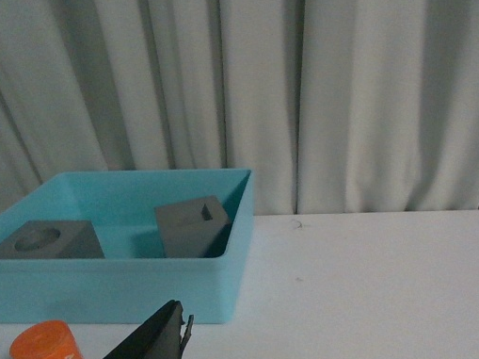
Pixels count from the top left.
The straight-line distance between the gripper tips and the blue box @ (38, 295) is 447 millimeters.
The forward distance from the fingertips along the gripper's axis to the orange cylinder is 143 millimeters.
The sideways correction needed to align the end effector with the orange cylinder is 218 millimeters left.
In the end effector frame, the vertical misalignment between the approach axis and the orange cylinder is 189 millimeters down.
